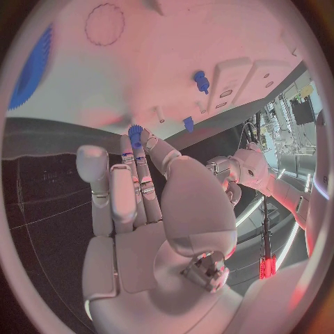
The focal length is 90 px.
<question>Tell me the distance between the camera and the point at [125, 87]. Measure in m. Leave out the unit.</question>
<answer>0.072</answer>
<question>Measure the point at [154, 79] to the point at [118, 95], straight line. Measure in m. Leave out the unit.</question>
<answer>0.038</answer>
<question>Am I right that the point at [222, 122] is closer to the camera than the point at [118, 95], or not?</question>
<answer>No</answer>
